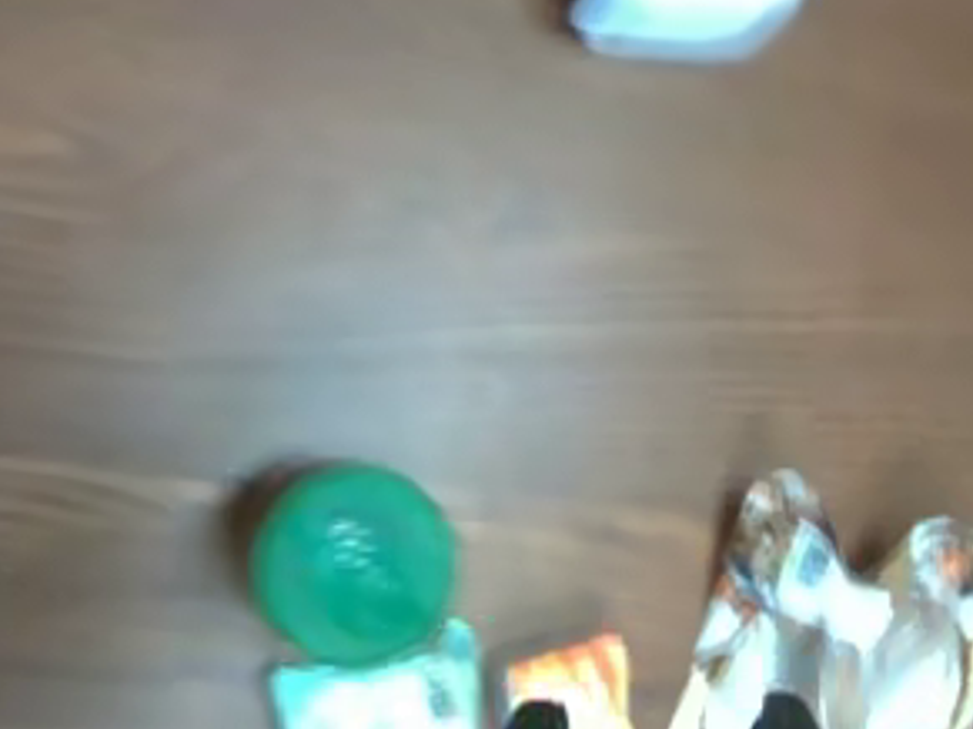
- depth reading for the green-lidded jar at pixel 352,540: 0.353 metres
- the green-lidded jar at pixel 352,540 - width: 0.065 metres
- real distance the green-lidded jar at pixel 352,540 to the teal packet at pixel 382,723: 0.098 metres
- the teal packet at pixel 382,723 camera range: 0.411 metres
